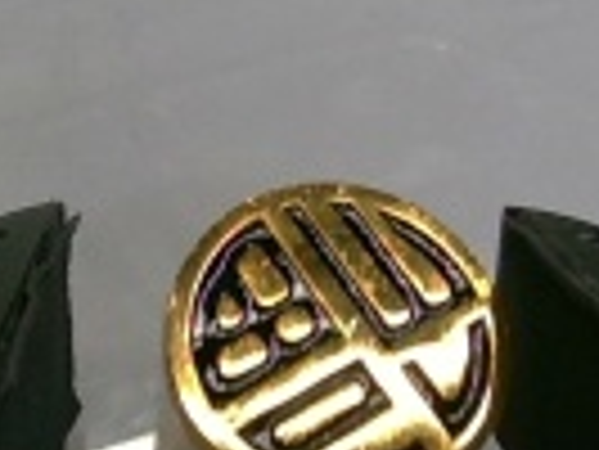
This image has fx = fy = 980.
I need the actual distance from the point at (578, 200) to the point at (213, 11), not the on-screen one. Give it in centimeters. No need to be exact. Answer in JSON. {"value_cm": 6}
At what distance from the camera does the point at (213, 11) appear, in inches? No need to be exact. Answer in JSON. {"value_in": 6}
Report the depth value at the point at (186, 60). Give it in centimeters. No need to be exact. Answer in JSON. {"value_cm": 15}
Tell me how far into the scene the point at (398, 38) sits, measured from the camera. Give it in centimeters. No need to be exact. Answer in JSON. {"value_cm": 16}
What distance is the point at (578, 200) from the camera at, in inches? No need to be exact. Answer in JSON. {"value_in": 6}
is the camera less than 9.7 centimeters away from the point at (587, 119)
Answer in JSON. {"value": false}
